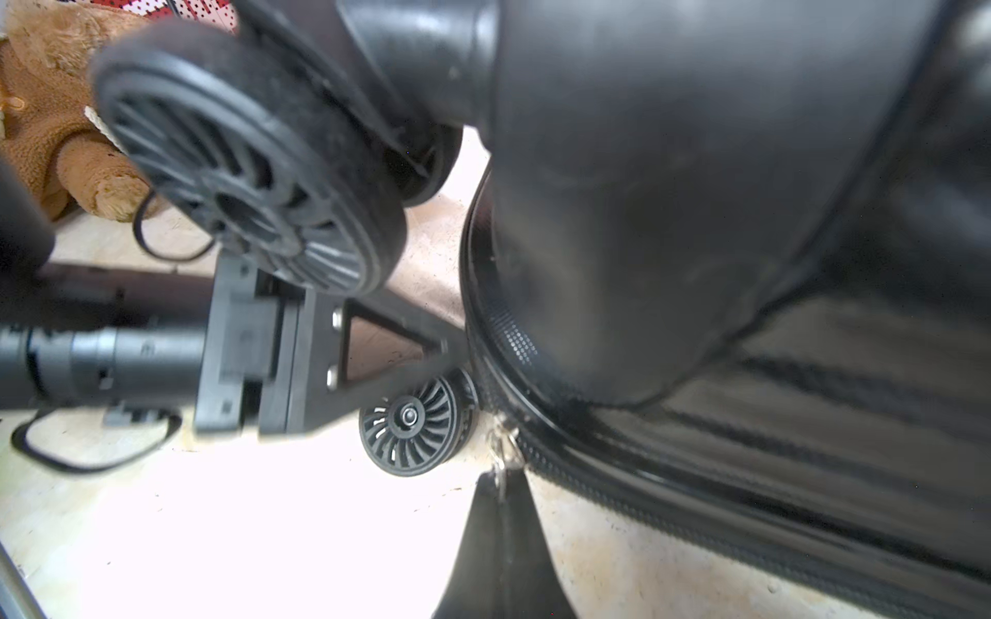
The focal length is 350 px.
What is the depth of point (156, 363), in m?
0.132
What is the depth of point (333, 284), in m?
0.084
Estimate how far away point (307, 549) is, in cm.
18.5
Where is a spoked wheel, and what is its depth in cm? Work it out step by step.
Location: (418, 428)
Edge pixels: (366, 452), (476, 405)
Size in pixels = √((476 − 366)² + (452 − 405)²) = 120 px
Physical size ≈ 6.6 cm
Distance from the camera = focal length × physical size / size in pixels = 350 × 6.6 / 120 = 19.2 cm
